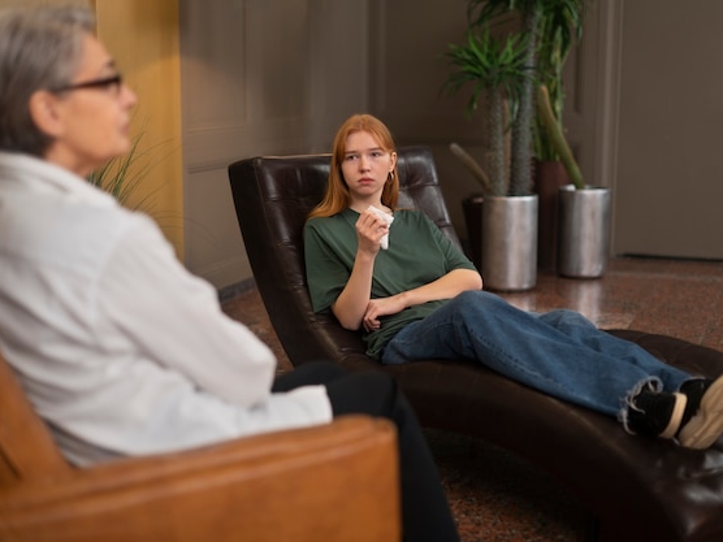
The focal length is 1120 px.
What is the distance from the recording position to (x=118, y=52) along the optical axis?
4.41 meters

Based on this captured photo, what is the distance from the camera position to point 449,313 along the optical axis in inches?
107

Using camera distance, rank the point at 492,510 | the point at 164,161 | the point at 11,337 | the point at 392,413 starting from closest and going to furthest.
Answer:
the point at 11,337, the point at 392,413, the point at 492,510, the point at 164,161

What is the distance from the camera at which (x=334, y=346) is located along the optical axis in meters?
2.95

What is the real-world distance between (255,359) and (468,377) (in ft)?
3.75

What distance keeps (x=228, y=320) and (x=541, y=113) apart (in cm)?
442

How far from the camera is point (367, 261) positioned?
9.24 ft

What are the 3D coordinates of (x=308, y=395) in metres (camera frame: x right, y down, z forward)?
(-0.08, 0.19, 1.73)

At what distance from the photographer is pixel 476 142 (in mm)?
6665

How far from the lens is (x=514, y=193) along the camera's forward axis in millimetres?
5716

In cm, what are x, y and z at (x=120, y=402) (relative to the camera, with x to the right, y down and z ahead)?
(-33, 18, 152)

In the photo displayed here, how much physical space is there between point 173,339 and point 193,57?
3593 mm

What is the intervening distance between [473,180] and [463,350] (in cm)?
409

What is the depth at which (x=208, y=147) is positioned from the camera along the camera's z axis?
5.12 meters

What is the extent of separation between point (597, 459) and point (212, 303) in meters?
1.15

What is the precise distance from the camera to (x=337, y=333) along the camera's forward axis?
9.82 ft

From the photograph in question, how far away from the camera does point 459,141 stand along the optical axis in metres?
6.71

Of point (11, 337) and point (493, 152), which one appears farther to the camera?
point (493, 152)

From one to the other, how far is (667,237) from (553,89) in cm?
116

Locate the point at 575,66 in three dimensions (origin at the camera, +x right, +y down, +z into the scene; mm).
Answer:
(1214, -1159, 6345)

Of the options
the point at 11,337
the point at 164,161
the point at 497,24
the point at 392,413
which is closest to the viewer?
the point at 11,337

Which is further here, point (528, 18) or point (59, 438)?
point (528, 18)

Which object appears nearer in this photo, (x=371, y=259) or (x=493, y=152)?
(x=371, y=259)
